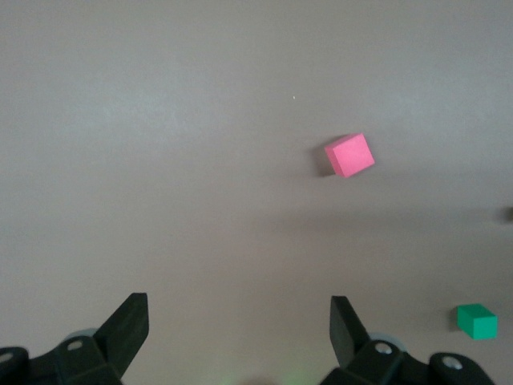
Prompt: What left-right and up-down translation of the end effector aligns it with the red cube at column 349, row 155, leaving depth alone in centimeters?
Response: Right: 17.0 cm / up: 10.0 cm.

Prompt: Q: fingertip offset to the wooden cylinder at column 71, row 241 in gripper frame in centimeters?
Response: No wooden cylinder in this image.

